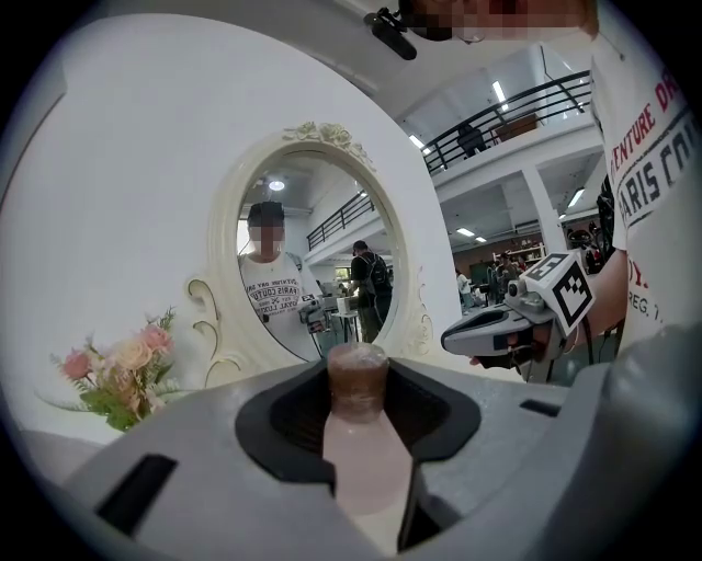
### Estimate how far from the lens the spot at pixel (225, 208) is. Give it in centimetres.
Roughly 23.0 cm.

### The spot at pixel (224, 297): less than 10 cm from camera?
No.

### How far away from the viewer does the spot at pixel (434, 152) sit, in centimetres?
I'd say 258.5 cm.

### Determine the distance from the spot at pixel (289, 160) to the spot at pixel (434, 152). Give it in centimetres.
The distance is about 359.6 cm.

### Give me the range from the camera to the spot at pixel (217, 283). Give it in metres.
Around 0.215 m.

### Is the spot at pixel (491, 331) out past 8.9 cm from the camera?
Yes.

